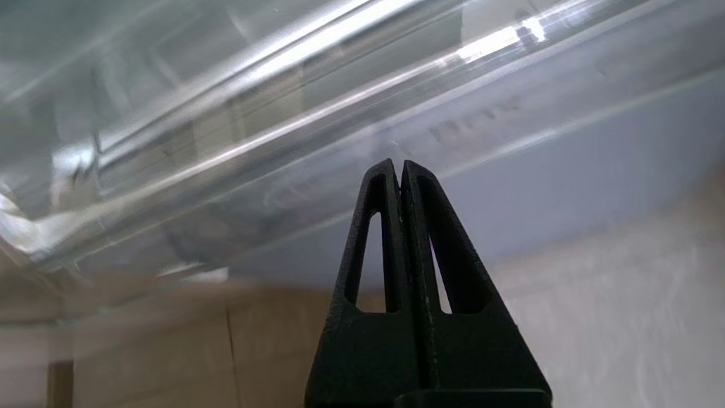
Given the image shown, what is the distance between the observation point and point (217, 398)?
1252 mm

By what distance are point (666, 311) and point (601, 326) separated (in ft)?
0.37

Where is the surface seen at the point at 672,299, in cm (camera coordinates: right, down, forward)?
(56.7, 17.4, 84.6)

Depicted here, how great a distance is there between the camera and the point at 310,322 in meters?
1.18

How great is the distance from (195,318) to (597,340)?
1020 millimetres

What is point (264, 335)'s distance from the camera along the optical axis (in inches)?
48.30

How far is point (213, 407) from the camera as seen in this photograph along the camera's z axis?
4.097 feet

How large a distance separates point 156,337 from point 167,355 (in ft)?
0.21

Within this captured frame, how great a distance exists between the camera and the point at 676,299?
0.84 meters

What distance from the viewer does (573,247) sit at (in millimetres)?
927

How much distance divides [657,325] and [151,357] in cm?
130.0

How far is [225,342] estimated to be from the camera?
1.27 m

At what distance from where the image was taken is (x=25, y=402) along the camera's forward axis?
1.29m

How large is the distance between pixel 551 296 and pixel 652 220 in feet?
0.78

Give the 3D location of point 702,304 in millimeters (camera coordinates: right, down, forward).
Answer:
(607, 180, 825)

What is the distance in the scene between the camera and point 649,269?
34.14 inches

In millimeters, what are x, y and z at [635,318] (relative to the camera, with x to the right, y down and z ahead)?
(509, 215, 866)

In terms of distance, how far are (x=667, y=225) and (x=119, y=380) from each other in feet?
4.95
